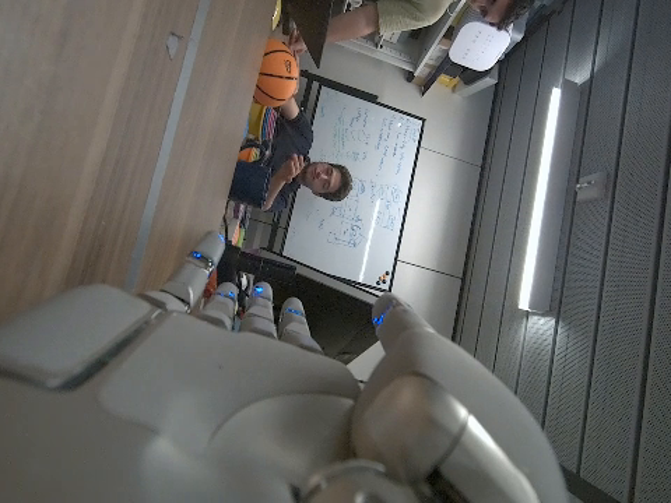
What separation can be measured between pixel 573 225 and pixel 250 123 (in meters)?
1.77

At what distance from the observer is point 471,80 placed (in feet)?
7.97

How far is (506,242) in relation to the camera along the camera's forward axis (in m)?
2.17

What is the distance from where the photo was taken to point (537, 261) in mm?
1746

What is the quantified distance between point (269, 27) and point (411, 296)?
7.114 ft

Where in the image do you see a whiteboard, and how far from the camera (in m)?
(364, 182), 2.135 m

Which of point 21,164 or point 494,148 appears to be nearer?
point 21,164

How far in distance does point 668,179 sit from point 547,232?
504mm

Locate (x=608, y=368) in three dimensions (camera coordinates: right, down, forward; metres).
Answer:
(1.181, 0.469, 1.379)

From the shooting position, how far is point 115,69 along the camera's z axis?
16.5 centimetres

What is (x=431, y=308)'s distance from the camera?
2.48 m

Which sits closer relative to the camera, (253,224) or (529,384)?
(529,384)

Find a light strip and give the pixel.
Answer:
[541,196]

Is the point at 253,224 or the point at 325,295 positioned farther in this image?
the point at 253,224

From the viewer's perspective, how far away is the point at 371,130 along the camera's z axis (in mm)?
2160

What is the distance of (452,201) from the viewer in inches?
99.96

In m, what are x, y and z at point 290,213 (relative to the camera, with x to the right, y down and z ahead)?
(-0.302, -0.232, 2.028)

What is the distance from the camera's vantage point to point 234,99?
41.3 cm

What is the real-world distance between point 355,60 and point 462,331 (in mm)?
2089
